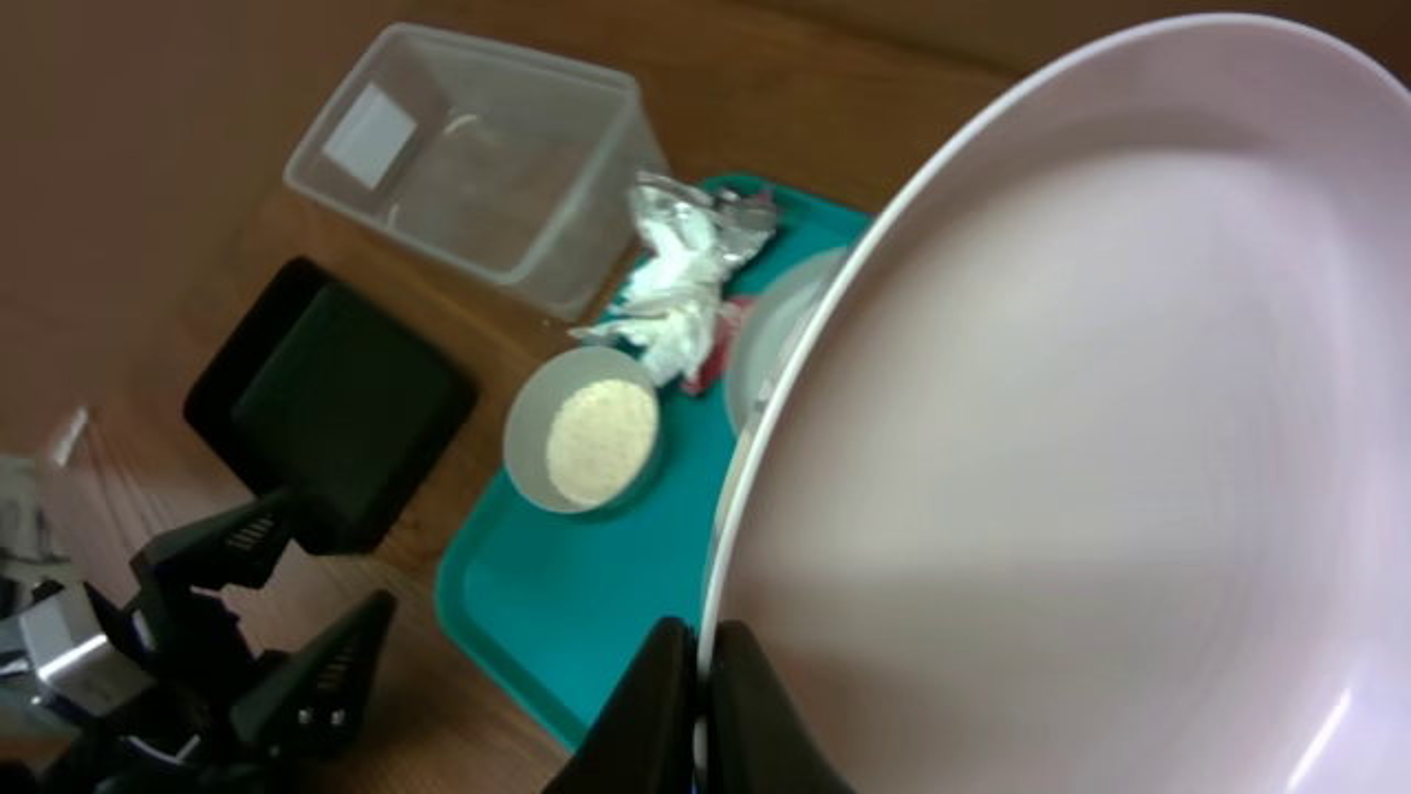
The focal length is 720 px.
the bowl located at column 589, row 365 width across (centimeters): 11.1
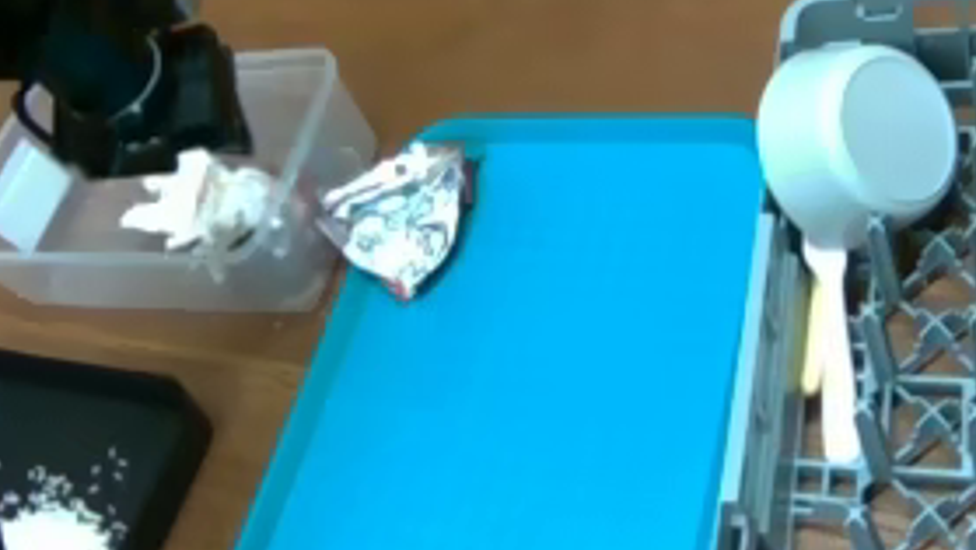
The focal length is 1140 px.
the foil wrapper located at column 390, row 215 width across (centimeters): 10.7
